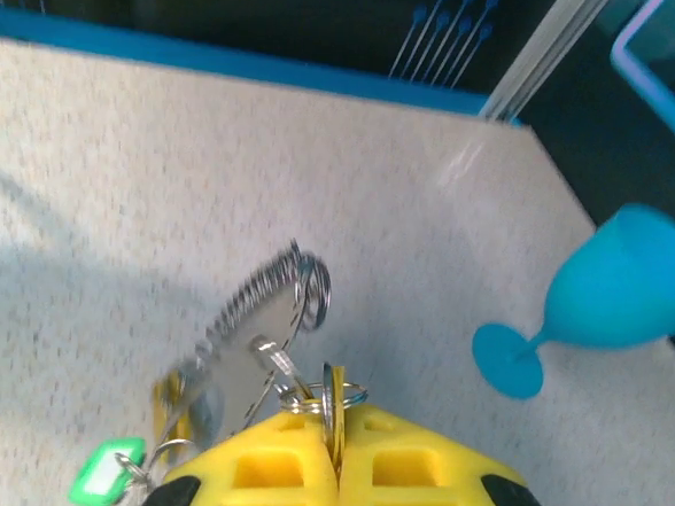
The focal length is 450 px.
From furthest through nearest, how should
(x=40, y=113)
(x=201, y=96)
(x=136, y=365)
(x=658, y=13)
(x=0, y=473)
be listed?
(x=658, y=13) → (x=201, y=96) → (x=40, y=113) → (x=136, y=365) → (x=0, y=473)

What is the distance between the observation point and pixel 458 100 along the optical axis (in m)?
0.71

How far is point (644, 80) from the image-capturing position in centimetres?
55.3

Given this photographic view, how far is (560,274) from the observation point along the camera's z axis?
0.33m

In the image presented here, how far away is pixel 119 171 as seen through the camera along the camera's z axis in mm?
386

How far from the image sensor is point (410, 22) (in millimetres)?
596

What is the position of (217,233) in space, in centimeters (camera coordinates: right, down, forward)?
(-10.2, -1.7, 38.3)

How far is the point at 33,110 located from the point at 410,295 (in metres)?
0.38

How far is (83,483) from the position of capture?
9.59 inches

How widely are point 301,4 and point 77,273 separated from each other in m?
0.41

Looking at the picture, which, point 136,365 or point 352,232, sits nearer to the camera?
point 136,365

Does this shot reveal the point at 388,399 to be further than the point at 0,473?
Yes

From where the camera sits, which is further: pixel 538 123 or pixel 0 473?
pixel 538 123

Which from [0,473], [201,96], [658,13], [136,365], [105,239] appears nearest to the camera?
[0,473]

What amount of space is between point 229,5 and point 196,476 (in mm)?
571

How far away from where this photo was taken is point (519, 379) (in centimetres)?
39.8

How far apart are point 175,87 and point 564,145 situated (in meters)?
0.53

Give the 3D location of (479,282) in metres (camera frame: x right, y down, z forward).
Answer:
(0.144, 0.031, 0.458)

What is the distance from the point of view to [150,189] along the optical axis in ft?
1.27

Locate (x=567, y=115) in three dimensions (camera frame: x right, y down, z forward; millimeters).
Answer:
(332, -198, 650)

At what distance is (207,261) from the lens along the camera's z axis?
0.36m

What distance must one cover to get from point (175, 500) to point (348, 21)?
2.017 feet

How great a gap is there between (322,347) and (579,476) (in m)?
0.24
